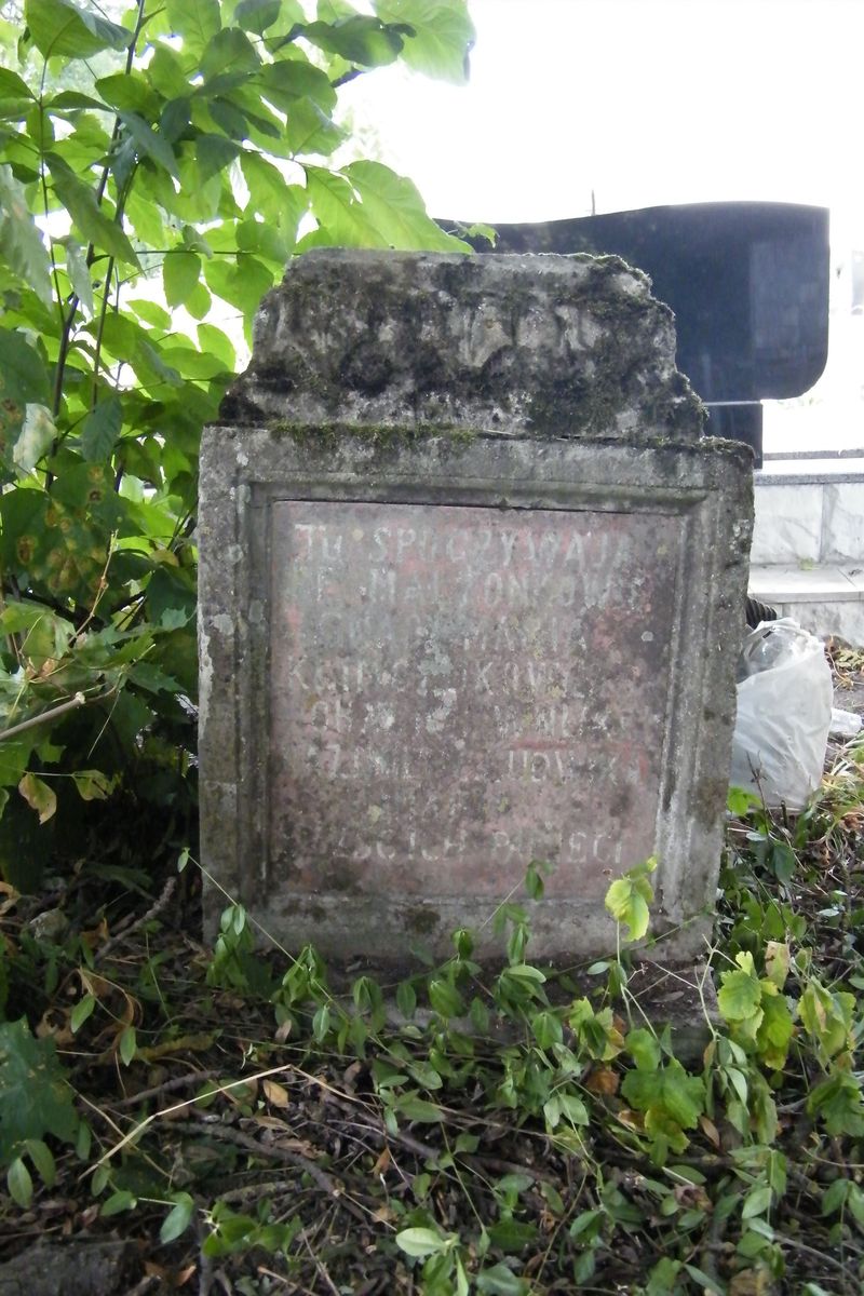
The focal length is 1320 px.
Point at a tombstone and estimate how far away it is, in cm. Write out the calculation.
Pixel: (468, 608)
Edges: (447, 950), (478, 255)
Span in pixels = sqrt((478 - 447)**2 + (950 - 255)**2) = 696 px
True span ~ 83.7 cm
Distance from the camera = focal length * true span / span in pixels = 1320 * 83.7 / 696 = 158.7 cm
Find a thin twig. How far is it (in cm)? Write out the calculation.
Pixel: (274, 1155)
Edges: (176, 1121), (365, 1217)
Span in pixels = sqrt((365 - 176)**2 + (1217 - 1121)**2) = 212 px
True span ~ 21.9 cm
Distance from the camera = focal length * true span / span in pixels = 1320 * 21.9 / 212 = 136.4 cm
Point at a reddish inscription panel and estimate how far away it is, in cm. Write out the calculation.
Pixel: (463, 694)
Edges: (270, 792), (674, 585)
Span in pixels = sqrt((674 - 270)**2 + (792 - 585)**2) = 454 px
True span ~ 55.5 cm
Distance from the camera = focal length * true span / span in pixels = 1320 * 55.5 / 454 = 161.4 cm
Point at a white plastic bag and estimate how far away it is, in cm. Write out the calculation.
Pixel: (781, 714)
Edges: (778, 805), (785, 617)
Span in pixels = sqrt((785 - 778)**2 + (805 - 617)**2) = 188 px
True span ~ 34.3 cm
Distance from the camera = focal length * true span / span in pixels = 1320 * 34.3 / 188 = 240.8 cm
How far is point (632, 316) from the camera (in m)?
1.55
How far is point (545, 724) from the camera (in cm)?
163.0
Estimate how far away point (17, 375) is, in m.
1.45
